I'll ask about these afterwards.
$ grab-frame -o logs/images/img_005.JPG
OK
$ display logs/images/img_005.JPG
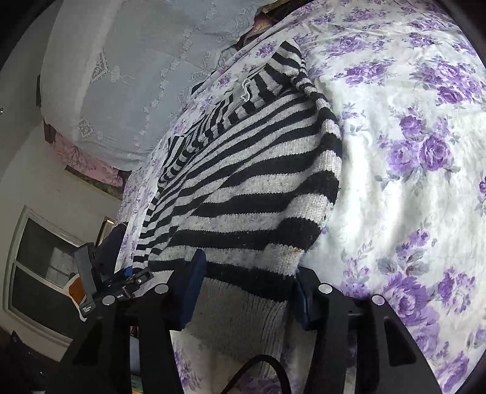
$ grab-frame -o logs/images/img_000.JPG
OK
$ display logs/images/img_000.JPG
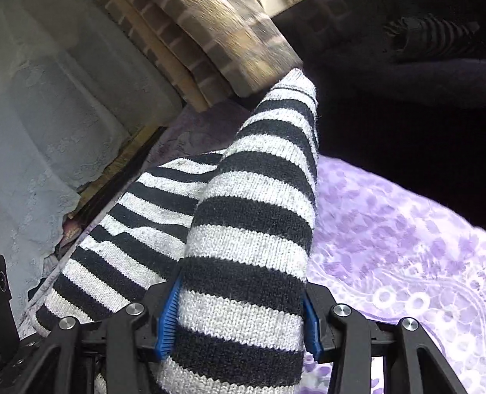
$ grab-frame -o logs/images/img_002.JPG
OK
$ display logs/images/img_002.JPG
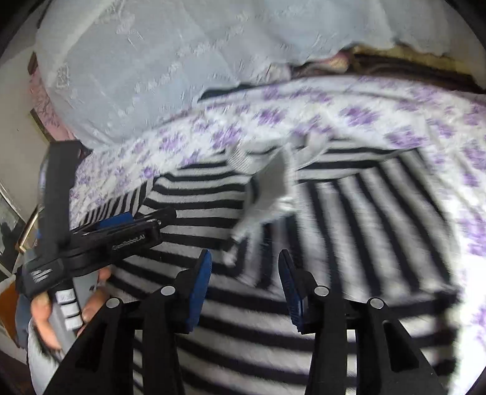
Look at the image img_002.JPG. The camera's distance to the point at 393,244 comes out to 12.1 cm.
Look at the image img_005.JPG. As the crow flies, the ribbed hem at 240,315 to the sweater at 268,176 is 9.6 cm.
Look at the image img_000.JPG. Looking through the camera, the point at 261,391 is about 5.9 cm away.
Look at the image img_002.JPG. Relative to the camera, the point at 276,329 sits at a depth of 11.6 cm.
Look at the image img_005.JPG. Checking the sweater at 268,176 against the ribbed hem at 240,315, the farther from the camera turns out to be the sweater.
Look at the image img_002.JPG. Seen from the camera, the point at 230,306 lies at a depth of 14.1 cm.
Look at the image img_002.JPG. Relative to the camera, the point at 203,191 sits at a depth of 27.4 cm.
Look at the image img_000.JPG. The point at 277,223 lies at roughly 9.4 cm from the camera.
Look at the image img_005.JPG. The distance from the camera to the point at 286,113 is 16.0 cm.
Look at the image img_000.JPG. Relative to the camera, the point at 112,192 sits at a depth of 66.5 cm.
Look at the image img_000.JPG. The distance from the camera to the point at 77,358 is 5.0 cm.
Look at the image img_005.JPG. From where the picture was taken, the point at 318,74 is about 15.6 cm away.
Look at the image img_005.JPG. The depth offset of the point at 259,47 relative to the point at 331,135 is 22.8 cm.
